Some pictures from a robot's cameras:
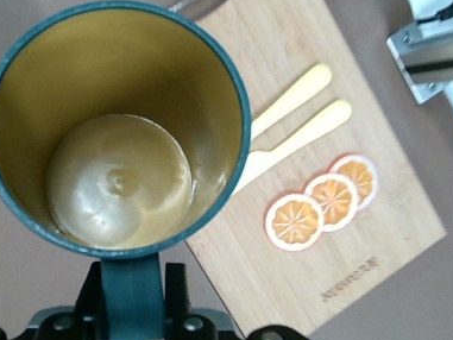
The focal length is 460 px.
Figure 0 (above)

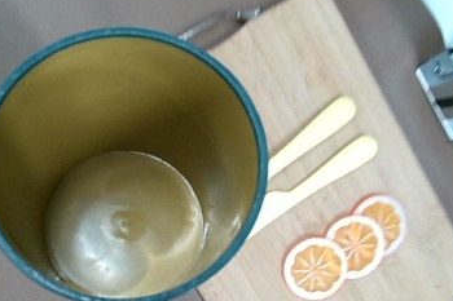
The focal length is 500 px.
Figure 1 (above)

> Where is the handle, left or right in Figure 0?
Right.
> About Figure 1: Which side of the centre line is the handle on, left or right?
Right.
